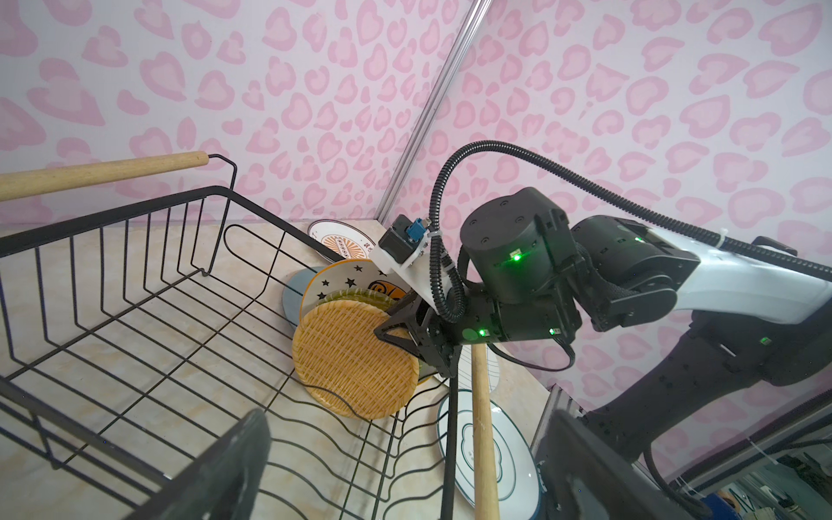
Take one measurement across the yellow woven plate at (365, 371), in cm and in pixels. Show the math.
True size: about 18.0 cm
Edges: (316, 306), (388, 414)
Size in pixels = sqrt((388 - 316)^2 + (414 - 306)^2) = 130 px
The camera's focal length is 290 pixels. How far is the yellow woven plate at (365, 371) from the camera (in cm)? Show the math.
Depth = focal length * true size / size in pixels = 290 * 18.0 / 130 = 40.2 cm
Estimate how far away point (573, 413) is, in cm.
71.3
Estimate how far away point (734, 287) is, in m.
0.247
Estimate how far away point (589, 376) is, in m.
0.735
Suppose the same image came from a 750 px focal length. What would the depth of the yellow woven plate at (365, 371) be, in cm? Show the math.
Depth = focal length * true size / size in pixels = 750 * 18.0 / 130 = 103.8 cm
